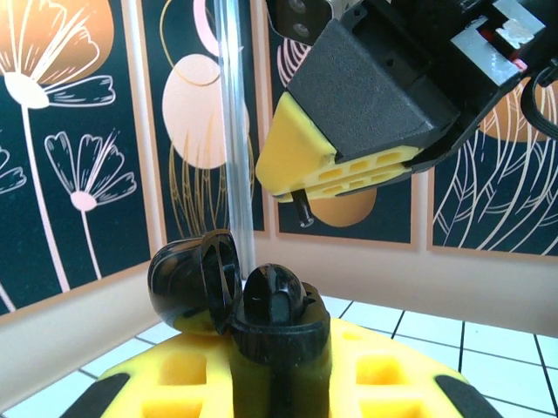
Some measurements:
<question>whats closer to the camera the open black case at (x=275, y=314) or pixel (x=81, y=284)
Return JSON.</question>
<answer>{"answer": "open black case at (x=275, y=314)"}</answer>
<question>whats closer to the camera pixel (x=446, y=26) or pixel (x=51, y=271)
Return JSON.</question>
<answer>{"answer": "pixel (x=446, y=26)"}</answer>
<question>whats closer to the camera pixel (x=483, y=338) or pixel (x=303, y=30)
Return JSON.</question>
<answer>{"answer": "pixel (x=303, y=30)"}</answer>
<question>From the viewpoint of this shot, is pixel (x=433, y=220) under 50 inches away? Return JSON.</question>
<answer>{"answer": true}</answer>
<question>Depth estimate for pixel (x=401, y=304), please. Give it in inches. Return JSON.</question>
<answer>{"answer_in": 28.4}</answer>
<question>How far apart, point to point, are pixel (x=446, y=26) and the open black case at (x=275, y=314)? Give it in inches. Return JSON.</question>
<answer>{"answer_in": 4.5}</answer>
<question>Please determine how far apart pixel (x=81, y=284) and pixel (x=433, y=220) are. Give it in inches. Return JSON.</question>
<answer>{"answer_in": 25.2}</answer>
